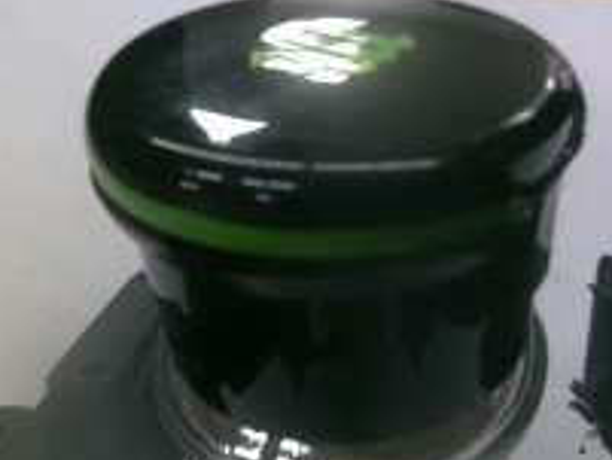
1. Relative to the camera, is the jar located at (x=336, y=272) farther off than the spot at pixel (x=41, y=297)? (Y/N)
N
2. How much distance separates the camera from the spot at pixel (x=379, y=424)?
Estimated at 63 millimetres.
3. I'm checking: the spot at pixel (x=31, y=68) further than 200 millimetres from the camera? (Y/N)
Y
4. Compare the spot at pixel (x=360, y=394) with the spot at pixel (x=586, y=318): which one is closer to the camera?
I'd say the spot at pixel (x=360, y=394).
